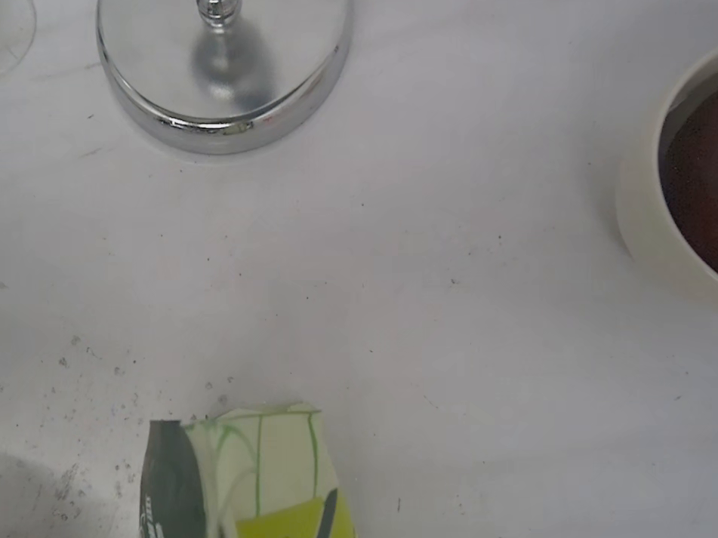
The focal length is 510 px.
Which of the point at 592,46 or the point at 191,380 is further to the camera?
the point at 592,46

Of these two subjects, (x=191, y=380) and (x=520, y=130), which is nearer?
(x=191, y=380)

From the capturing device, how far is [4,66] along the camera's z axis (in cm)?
28.9

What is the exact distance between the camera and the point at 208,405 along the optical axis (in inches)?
10.21

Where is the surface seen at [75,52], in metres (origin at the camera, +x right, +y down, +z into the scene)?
(-0.178, -0.128, 0.298)

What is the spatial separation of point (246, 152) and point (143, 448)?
168mm

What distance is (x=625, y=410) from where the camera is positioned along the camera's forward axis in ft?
0.954

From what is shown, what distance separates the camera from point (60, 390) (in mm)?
248

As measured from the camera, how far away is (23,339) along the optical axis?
25.2 cm

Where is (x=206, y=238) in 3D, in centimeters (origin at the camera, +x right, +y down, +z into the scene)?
(-8.8, -1.7, 28.1)

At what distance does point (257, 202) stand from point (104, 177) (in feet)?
0.305

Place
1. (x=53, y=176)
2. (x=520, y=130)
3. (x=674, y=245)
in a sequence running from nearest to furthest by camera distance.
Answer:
(x=674, y=245) < (x=53, y=176) < (x=520, y=130)

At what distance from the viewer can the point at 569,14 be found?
34.0 centimetres

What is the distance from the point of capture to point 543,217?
30.9cm

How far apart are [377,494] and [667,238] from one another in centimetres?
16.5

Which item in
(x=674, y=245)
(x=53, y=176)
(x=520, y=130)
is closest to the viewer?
(x=674, y=245)

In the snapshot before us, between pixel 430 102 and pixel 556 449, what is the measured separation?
18.6 centimetres

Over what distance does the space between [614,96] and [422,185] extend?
0.114 metres

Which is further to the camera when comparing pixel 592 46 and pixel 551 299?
pixel 592 46

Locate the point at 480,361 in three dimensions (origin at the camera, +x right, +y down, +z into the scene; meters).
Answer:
(0.059, 0.047, 0.286)

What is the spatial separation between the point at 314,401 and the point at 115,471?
0.373 ft

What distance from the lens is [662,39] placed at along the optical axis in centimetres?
34.3

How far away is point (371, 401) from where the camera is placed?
273mm
